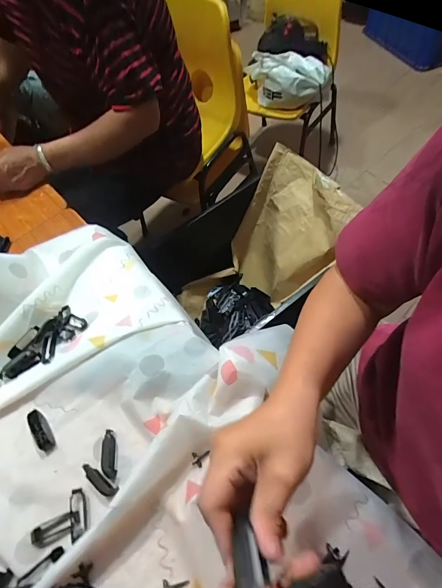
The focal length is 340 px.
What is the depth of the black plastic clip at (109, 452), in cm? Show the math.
Endpoints: (109, 429), (109, 479)
Real size ≈ 6.4 cm
Size in the image = 479 - 429 = 50 px
Depth = focal length × real size / size in the image = 340 × 6.4 / 50 = 43.5 cm
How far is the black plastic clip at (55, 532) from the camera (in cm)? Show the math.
Endpoints: (31, 542), (79, 517)
Real size ≈ 6.3 cm
Size in the image = √((79 - 31)² + (542 - 517)²) = 54 px
Depth = focal length × real size / size in the image = 340 × 6.3 / 54 = 39.7 cm
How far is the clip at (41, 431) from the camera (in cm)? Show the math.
Endpoints: (31, 410), (50, 452)
Real size ≈ 6.1 cm
Size in the image = √((50 - 31)² + (452 - 410)²) = 46 px
Depth = focal length × real size / size in the image = 340 × 6.1 / 46 = 45.1 cm
